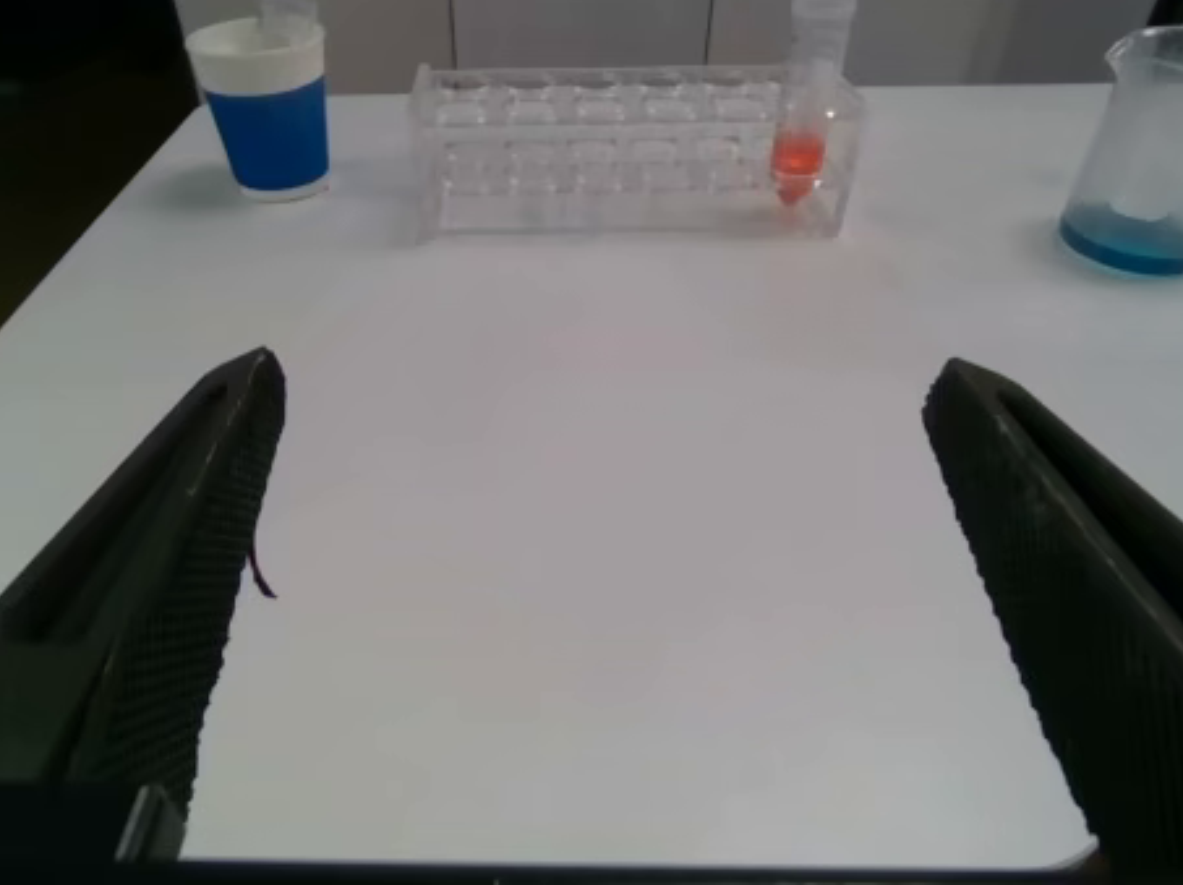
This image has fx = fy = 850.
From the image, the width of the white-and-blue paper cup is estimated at 6.4 centimetres.
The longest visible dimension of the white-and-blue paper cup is 10.8 centimetres.
